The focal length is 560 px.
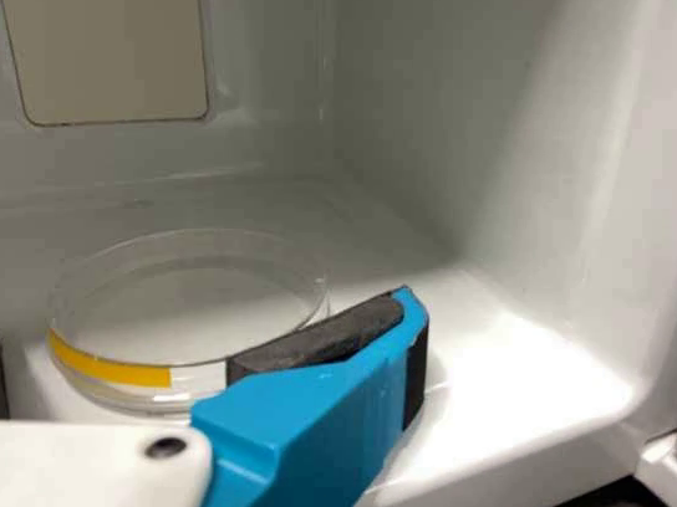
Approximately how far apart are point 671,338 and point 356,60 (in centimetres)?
25.2

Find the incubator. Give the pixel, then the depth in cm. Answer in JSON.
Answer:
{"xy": [517, 360], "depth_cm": 21.2}

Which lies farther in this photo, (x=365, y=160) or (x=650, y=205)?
(x=365, y=160)

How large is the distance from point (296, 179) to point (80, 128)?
5.66 inches

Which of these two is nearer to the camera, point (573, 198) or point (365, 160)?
point (573, 198)

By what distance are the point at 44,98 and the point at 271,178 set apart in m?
0.148

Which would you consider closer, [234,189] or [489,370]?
[489,370]

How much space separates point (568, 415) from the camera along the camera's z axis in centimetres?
18.4

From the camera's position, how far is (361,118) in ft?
1.188

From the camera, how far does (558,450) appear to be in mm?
180

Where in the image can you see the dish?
(167, 323)

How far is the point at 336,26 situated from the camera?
1.214ft

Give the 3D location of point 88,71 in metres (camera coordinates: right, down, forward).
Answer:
(-0.147, -0.107, 0.332)

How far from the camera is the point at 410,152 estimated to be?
31.5cm

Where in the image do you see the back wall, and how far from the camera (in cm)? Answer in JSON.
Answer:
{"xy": [266, 112], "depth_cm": 38.2}

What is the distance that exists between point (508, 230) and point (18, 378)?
0.197 m

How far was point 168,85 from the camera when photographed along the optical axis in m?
0.352

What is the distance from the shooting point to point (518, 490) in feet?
0.587

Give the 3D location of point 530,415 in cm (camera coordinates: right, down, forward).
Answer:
(6.3, 5.3, 18.4)

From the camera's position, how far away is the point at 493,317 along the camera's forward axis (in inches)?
9.51
